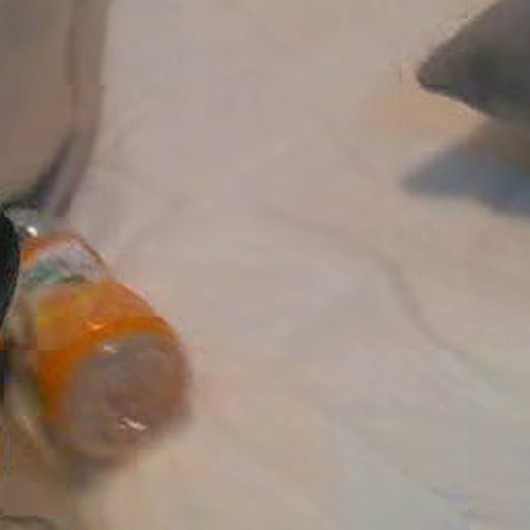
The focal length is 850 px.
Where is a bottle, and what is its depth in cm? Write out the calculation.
Location: (100, 369)
Edges: (15, 391), (124, 283)
Span in pixels = sqrt((124 - 15)**2 + (391 - 283)**2) = 153 px
True span ~ 5.6 cm
Distance from the camera = focal length * true span / span in pixels = 850 * 5.6 / 153 = 31.1 cm
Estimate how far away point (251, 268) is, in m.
0.390
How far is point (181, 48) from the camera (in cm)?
58.7
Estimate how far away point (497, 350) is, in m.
0.327
